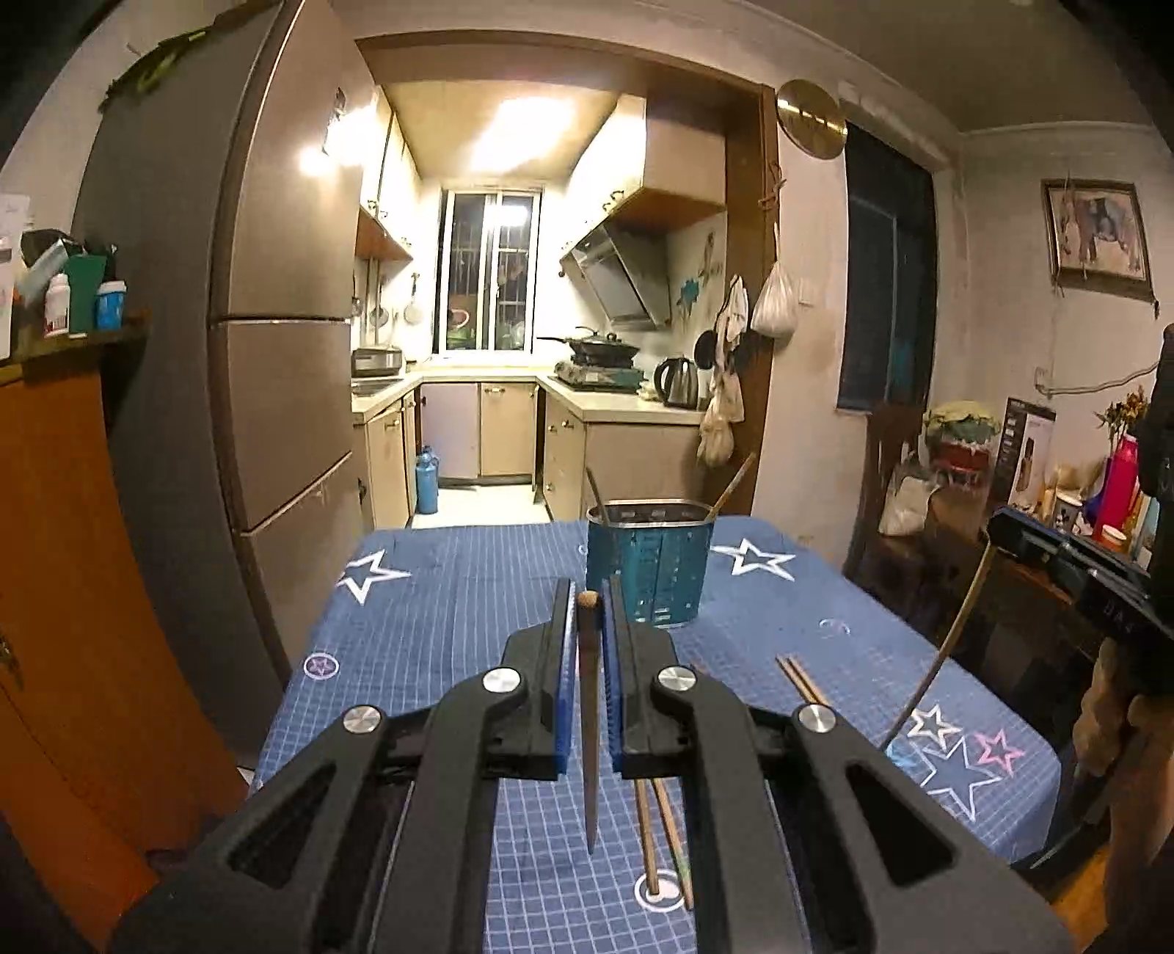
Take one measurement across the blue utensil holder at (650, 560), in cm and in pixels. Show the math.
Physical size ≈ 14.1 cm
Edge pixels: (587, 560), (706, 564)
Size in the image = √((706 − 587)² + (564 − 560)²) = 119 px
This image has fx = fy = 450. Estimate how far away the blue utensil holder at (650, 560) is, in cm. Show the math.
Depth = focal length × physical size ÷ size in the image = 450 × 14.1 ÷ 119 = 53.3 cm
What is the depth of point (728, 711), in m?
0.064
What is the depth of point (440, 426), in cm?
292.3
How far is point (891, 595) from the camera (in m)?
1.621
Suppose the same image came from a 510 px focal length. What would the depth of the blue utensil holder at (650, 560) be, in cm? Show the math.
Depth = focal length × physical size ÷ size in the image = 510 × 14.1 ÷ 119 = 60.4 cm
